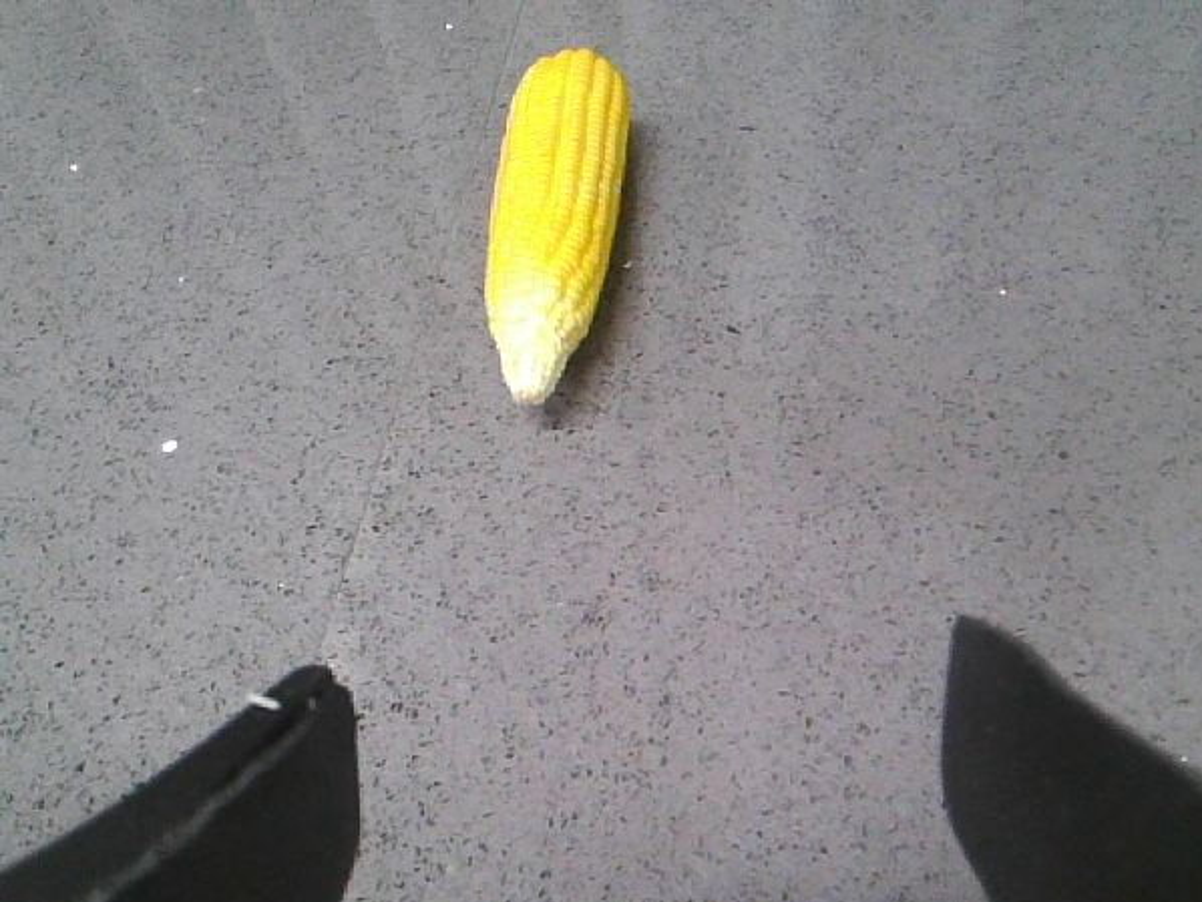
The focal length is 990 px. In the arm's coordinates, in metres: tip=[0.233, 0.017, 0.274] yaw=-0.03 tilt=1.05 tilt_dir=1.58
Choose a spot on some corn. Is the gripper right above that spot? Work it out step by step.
Corn: pixel (557, 219)
Going straight down, the gripper lands: below the image
Gap right in the image ≈ -0.039 m
Gap up in the image ≈ 0.249 m
Image right, in the arm's axes = (cos(yaw), sin(yaw)) = (cos(-0.03), sin(-0.03)) = (1.000, -0.030)
Image up, in the arm's axes = (-sin(yaw), cos(yaw)) = (0.030, 1.000)
Move = gap right × image right + gap up × image up = -0.039 × (1.000, -0.030) + 0.249 × (0.030, 1.000) = (-0.032, 0.250) m
Goal = tip + move = (0.233, 0.017) + (-0.032, 0.250) = (0.201, 0.267) m
Distance to move = √((-0.032)² + 0.250²) = 0.252 m
Lined up (within 0.02 m)? 0.252 ≥ 0.02, so no
